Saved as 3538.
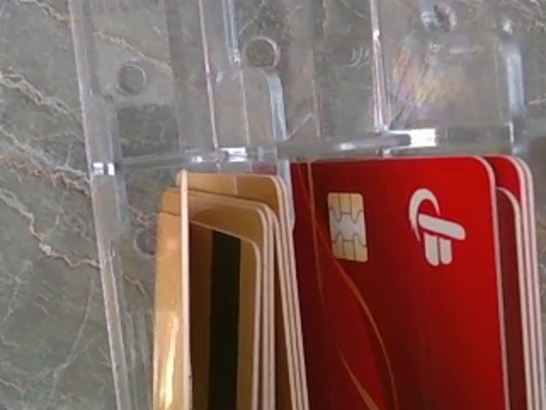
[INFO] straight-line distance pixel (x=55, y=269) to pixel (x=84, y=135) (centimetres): 3.1
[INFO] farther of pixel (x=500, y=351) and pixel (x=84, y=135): pixel (x=84, y=135)
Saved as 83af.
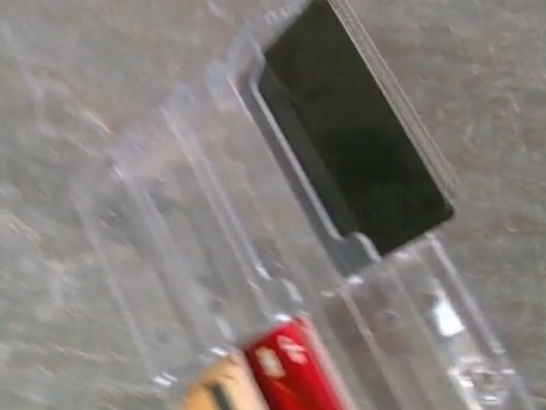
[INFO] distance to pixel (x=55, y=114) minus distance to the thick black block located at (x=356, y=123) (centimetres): 8.9
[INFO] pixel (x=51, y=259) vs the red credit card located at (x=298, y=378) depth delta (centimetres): 5.5
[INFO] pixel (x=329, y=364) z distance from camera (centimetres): 24.4
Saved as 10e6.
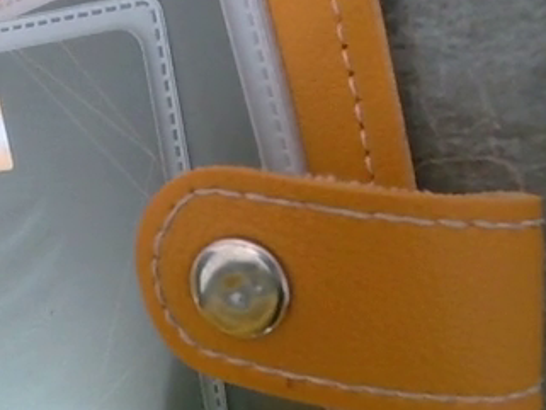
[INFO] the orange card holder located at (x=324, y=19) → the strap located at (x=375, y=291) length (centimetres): 2.9
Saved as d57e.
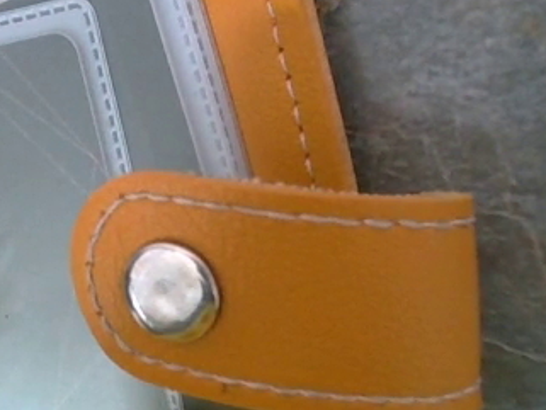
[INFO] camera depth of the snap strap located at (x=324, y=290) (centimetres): 6.1
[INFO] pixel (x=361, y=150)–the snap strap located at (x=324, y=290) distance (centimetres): 2.2
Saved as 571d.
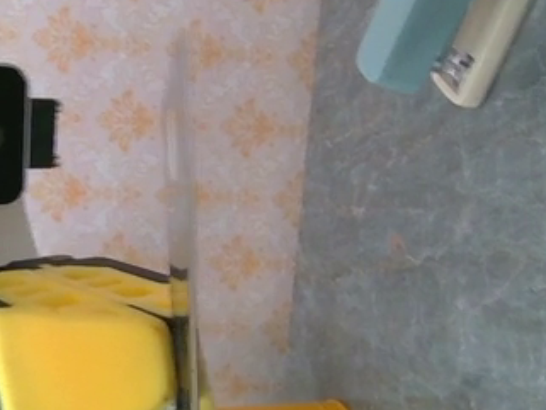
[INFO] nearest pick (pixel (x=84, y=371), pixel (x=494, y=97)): pixel (x=84, y=371)
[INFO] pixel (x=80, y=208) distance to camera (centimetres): 62.6
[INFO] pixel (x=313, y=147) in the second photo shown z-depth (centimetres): 25.1
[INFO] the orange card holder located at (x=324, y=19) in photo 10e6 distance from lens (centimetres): 7.1
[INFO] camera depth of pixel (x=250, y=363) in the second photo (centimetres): 26.8
